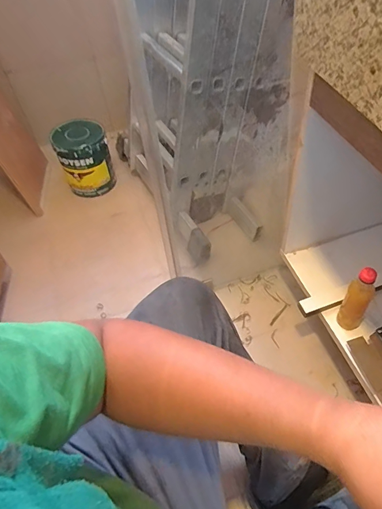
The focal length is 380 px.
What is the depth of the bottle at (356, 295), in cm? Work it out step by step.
Endpoints: (371, 268), (344, 330)
Physical size ≈ 13.9 cm
Size in pixels = sqrt((371 - 344)^2 + (330 - 268)^2) = 68 px
Distance from the camera = focal length * physical size / size in pixels = 380 * 13.9 / 68 = 77.7 cm
